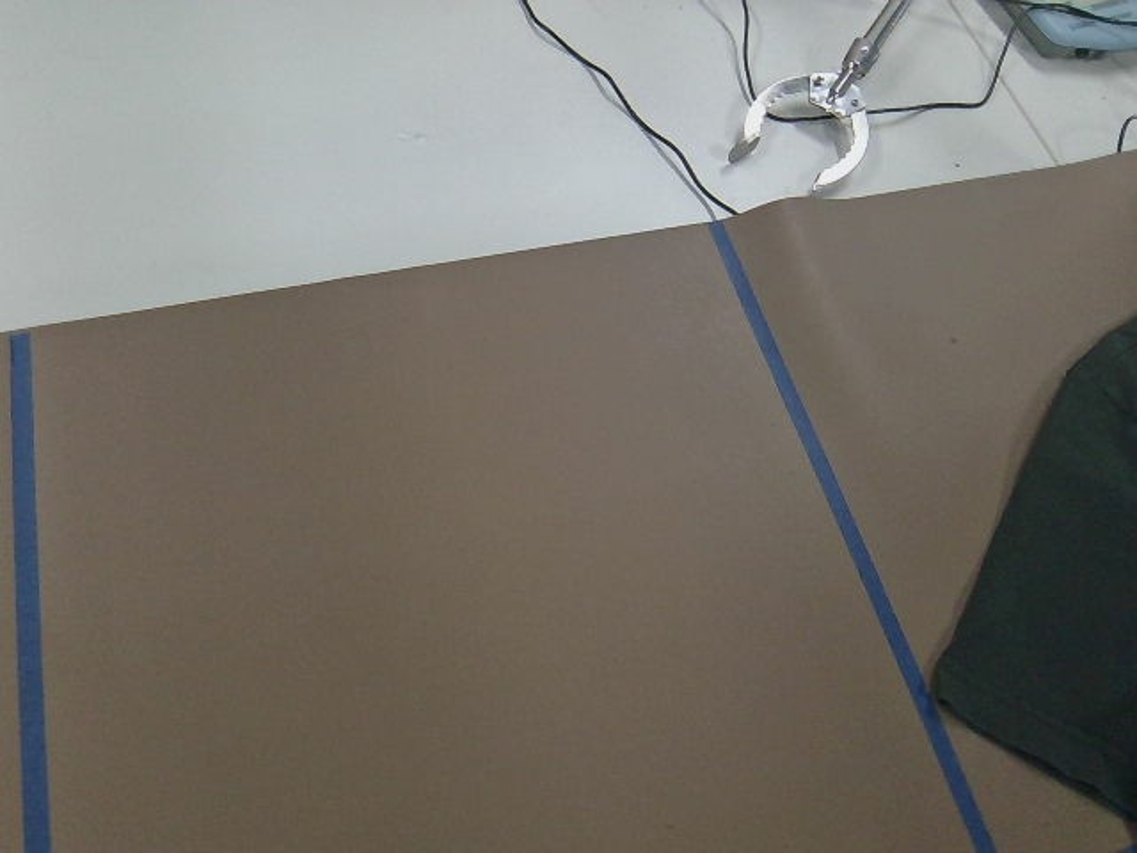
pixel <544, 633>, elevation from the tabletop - 0.0 cm
